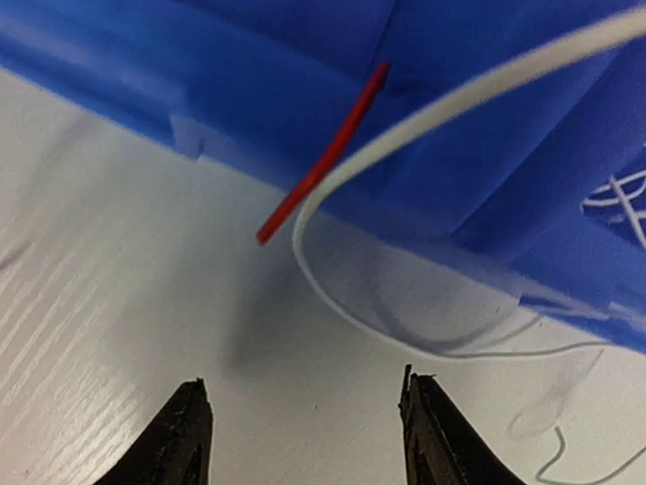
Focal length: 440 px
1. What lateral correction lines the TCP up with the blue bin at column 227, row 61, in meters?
Left 0.010 m
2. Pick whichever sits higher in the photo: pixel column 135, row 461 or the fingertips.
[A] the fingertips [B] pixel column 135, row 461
[A] the fingertips
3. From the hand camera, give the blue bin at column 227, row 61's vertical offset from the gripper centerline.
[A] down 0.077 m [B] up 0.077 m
[B] up 0.077 m
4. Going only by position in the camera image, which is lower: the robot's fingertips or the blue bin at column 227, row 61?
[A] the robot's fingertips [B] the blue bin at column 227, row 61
[A] the robot's fingertips
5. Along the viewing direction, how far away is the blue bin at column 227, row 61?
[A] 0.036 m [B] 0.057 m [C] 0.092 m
[B] 0.057 m
